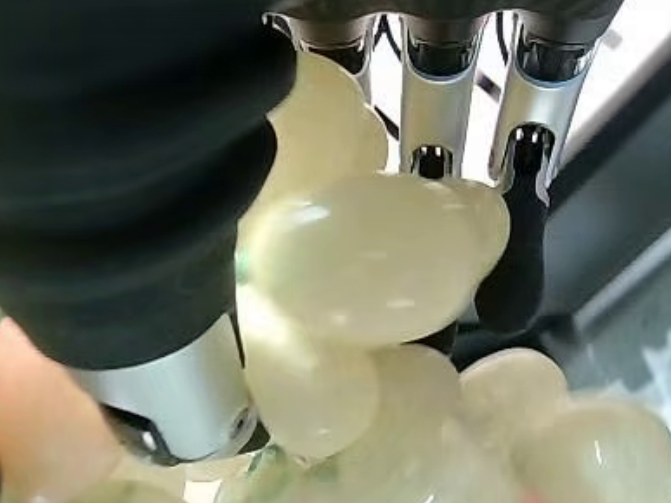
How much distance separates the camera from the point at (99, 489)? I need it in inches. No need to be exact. 4
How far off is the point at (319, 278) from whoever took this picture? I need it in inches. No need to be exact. 3
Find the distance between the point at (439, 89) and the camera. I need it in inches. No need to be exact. 6
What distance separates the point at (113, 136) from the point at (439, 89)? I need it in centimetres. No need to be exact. 11
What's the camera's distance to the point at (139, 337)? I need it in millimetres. 65
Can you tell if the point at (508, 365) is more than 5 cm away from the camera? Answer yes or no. yes
